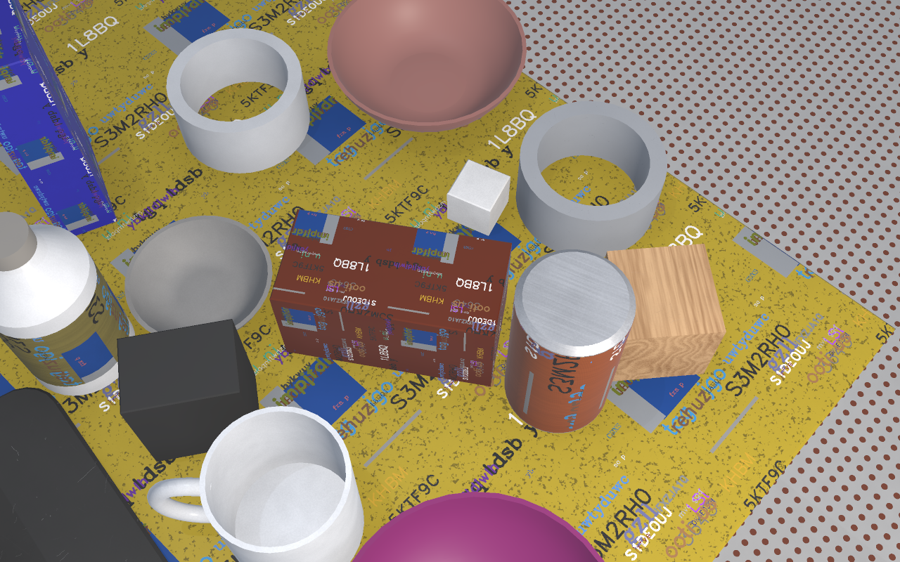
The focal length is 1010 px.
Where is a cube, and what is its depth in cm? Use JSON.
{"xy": [478, 197], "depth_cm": 68.6}
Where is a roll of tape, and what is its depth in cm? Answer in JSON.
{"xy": [602, 141], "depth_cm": 72.5}
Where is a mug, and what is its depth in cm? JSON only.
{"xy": [273, 489], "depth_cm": 61.6}
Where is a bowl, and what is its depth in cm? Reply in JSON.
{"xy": [198, 275], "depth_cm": 68.9}
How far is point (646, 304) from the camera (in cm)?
61.3
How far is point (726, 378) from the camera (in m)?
0.657
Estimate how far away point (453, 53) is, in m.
0.785
